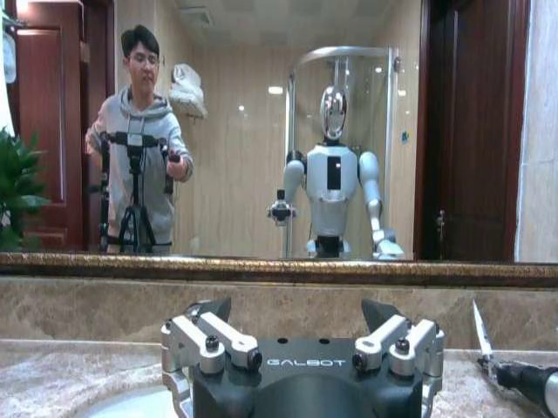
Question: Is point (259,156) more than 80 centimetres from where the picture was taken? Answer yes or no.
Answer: Yes

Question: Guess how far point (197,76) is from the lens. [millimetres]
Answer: The depth is 1600 millimetres.

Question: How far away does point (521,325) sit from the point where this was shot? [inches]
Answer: Looks like 25.3 inches.

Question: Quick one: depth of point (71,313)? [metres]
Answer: That's 0.577 metres.

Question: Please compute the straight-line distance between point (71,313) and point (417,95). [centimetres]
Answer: My estimate is 142.7 centimetres.

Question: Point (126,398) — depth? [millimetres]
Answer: I'd estimate 472 millimetres.

